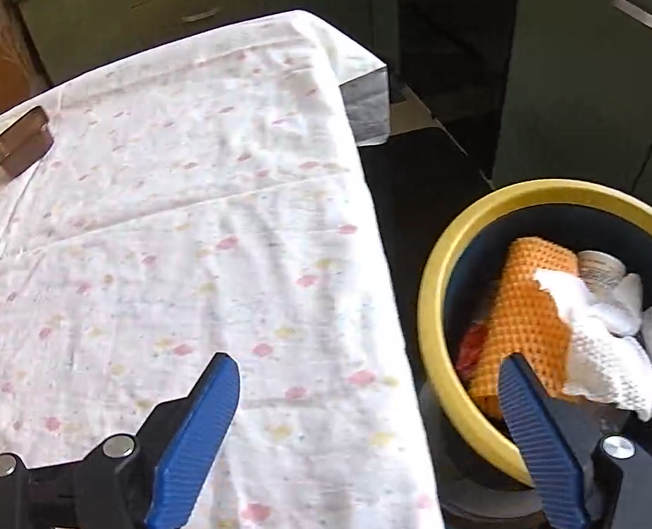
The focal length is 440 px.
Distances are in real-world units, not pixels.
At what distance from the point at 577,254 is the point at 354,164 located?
0.642 feet

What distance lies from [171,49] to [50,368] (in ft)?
1.065

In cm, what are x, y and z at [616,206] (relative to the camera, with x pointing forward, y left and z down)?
(28.2, -22.6, -4.4)

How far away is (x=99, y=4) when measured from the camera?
3.805 feet

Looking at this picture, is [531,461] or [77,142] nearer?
[531,461]

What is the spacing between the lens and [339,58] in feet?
1.477

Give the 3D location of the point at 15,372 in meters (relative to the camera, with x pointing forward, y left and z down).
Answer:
(0.211, 0.193, 0.067)

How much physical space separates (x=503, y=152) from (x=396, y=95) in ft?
2.165

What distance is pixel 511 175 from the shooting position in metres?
0.972

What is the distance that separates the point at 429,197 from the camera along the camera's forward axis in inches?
45.80

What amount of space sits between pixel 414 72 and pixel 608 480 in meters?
1.455

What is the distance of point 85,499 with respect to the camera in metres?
0.060

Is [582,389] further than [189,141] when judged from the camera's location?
No

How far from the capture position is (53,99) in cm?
37.5

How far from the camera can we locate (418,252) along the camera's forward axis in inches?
41.86

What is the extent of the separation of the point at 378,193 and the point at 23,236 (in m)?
1.024

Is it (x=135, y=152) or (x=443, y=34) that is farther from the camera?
(x=443, y=34)

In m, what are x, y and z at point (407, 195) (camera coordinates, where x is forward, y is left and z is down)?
(1.188, -0.227, -0.193)

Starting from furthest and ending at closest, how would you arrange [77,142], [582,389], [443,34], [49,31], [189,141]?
1. [49,31]
2. [443,34]
3. [77,142]
4. [189,141]
5. [582,389]

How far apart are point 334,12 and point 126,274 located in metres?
1.526

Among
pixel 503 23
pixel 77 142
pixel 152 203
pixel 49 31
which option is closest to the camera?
pixel 152 203

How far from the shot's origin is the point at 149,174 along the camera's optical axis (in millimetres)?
295

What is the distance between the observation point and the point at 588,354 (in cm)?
20.3
